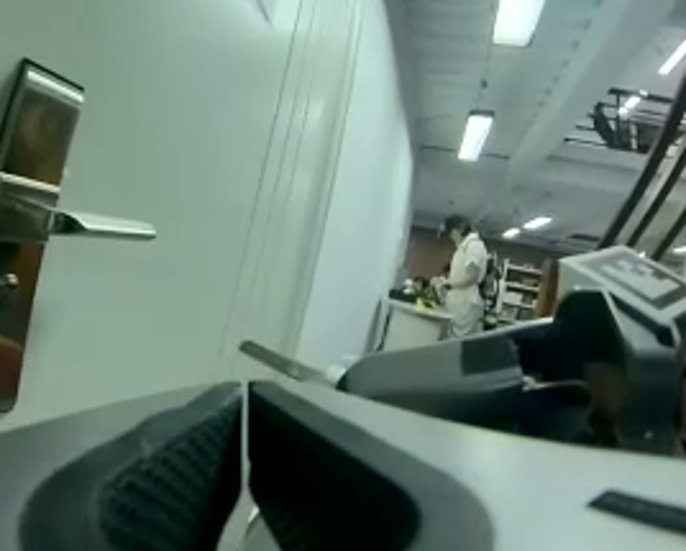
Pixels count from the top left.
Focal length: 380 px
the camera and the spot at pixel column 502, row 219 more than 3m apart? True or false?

True.

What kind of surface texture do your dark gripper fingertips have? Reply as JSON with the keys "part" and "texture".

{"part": "gripper fingertips", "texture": "ridged"}

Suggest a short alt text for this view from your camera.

Gripper beside a white door with a metal handle

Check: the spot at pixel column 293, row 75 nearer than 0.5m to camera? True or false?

False.

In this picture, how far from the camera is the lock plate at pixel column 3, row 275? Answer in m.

0.25

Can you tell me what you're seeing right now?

I see a white door with a metal lever handle on the left, my dark gripper fingers at the bottom, and a person in light clothing standing at a table in a room with ceiling lights.

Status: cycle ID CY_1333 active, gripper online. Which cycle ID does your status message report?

The status message reports cycle ID CY_1333.

